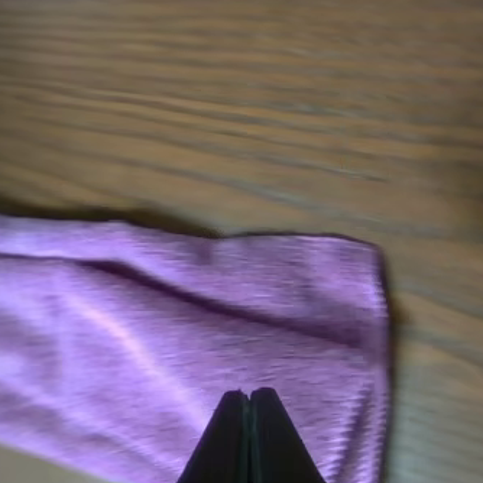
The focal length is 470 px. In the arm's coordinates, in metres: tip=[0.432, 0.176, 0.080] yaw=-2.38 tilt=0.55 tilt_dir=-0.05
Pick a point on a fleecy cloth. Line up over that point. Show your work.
Fleecy cloth: pixel (62, 336)
Going straight down, the gripper lands at: (332, 341)
Offset right in the image ~ -0.124 m
Offset up in the image ~ -0.009 m
Image right, in the arm's axes = (cos(yaw), sin(yaw)) = (cos(-2.38), sin(-2.38)) = (-0.724, -0.690)
Image up, in the arm's axes = (-sin(yaw), cos(yaw)) = (0.690, -0.724)
Move = offset right * image right + offset up * image up = -0.124 * (-0.724, -0.690) + (-0.009) * (0.690, -0.724) = (0.084, 0.092) m
New position = tip + move = (0.432, 0.176) + (0.084, 0.092) = (0.516, 0.268) m
Length of the move = sqrt(0.084**2 + 0.092**2) = 0.125 m
Already lined up (within 0.02 m)? 0.125 >= 0.02, so no
